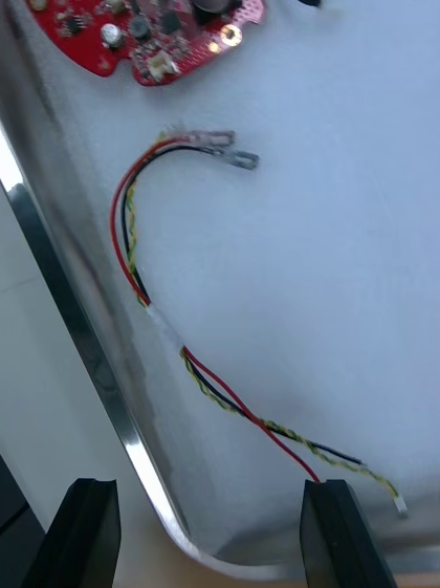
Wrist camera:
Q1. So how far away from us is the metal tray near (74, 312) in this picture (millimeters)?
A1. 167 mm from the camera.

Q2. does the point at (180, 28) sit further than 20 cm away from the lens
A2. No.

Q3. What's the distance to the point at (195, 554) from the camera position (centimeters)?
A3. About 19.0 cm from the camera.

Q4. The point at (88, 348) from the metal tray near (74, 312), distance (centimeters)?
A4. That's roughly 1.7 cm.

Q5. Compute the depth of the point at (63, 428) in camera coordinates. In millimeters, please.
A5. 224 mm.

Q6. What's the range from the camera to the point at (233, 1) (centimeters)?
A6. Around 13.3 cm.

